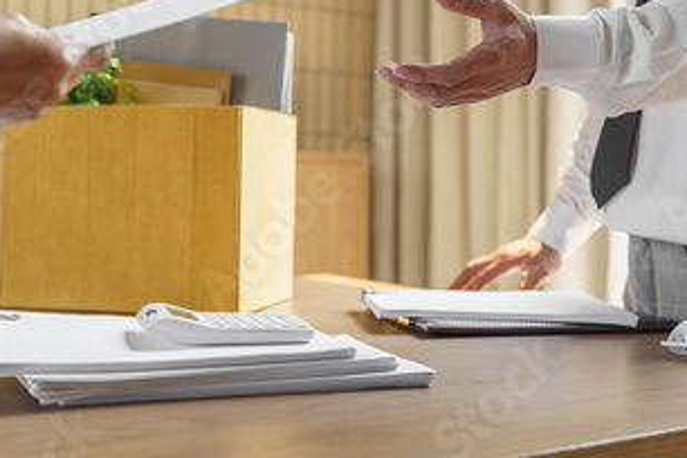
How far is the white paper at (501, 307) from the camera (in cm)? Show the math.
Edge pixels: (365, 303), (632, 312)
True span: about 31.4 cm
Apparent span = sqrt((632 - 365)^2 + (312 - 303)^2) = 267 px
Focal length: about 950 px
Distance from the camera = focal length * true span / apparent span = 950 * 31.4 / 267 = 111.7 cm
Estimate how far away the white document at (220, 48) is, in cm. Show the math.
Edge pixels: (115, 52), (292, 67)
True span: about 24.6 cm
Apparent span = sqrt((292 - 115)^2 + (67 - 52)^2) = 178 px
Distance from the camera = focal length * true span / apparent span = 950 * 24.6 / 178 = 131.3 cm
